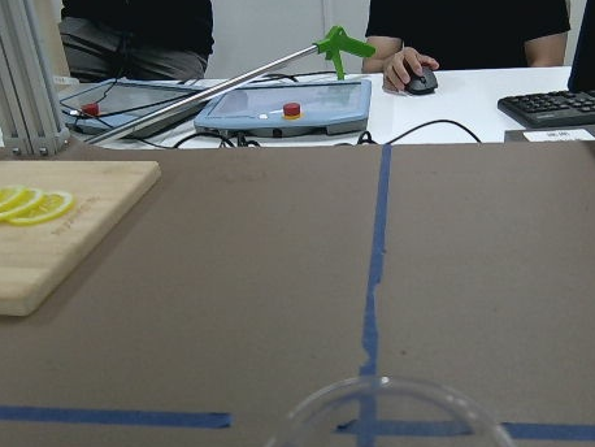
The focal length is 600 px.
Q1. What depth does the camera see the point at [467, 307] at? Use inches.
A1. Around 15.7 in.

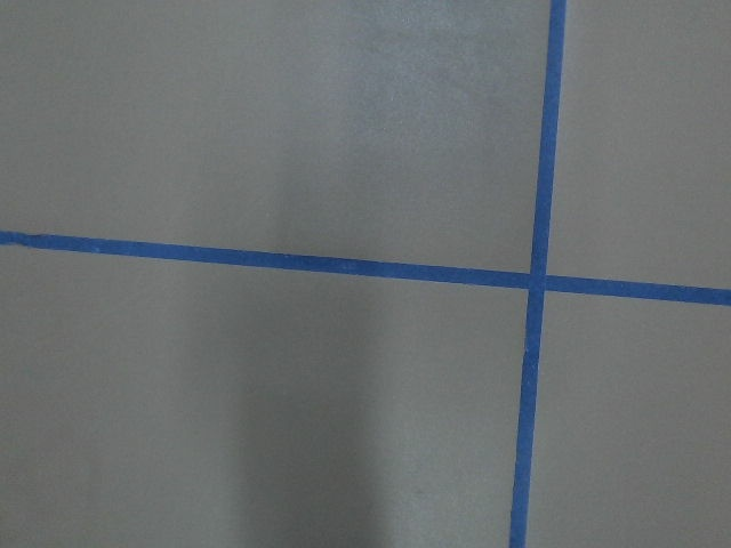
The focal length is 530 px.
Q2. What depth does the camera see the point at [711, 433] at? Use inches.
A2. Around 12.9 in.

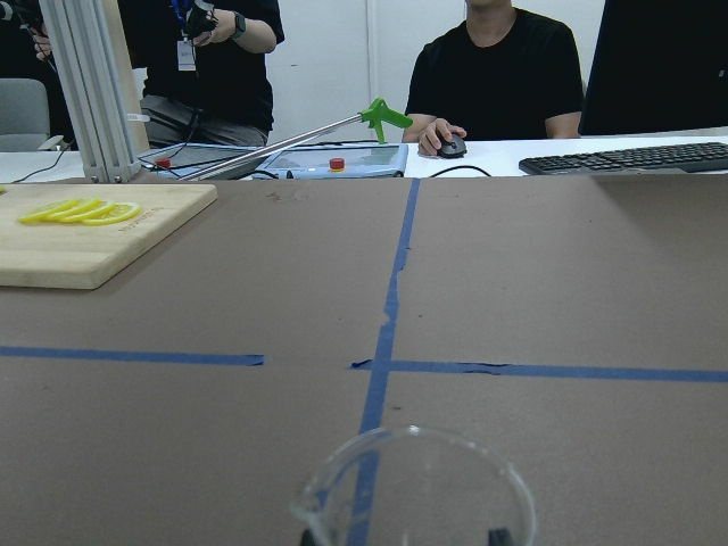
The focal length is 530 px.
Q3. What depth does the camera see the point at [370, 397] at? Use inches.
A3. Around 11.2 in.

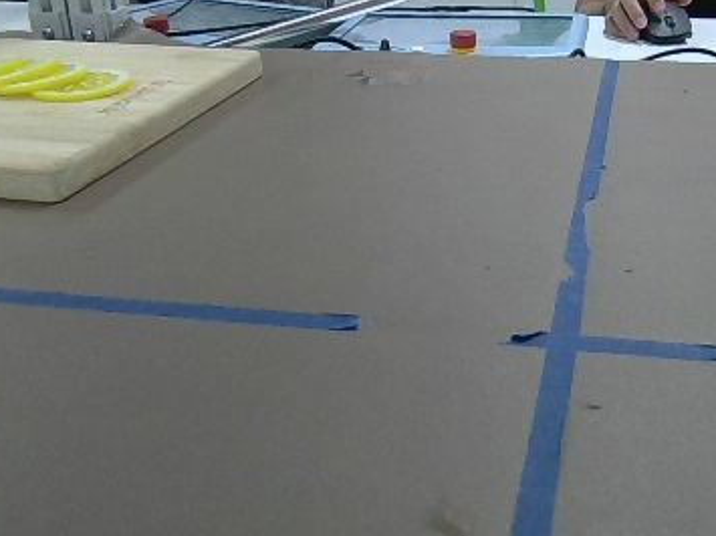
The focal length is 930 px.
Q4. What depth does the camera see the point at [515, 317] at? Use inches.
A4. Around 12.9 in.

